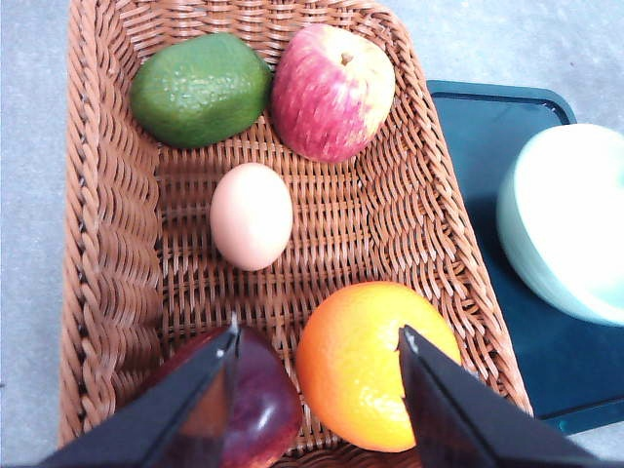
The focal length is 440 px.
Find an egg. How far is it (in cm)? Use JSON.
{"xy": [251, 215], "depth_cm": 22.1}
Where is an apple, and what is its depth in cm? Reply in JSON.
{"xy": [331, 93], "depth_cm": 23.6}
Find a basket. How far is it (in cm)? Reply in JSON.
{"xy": [102, 245], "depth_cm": 18.6}
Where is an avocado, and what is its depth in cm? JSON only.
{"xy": [200, 90], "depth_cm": 23.0}
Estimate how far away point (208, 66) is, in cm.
23.2
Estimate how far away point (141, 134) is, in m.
0.25
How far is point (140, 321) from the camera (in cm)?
20.8
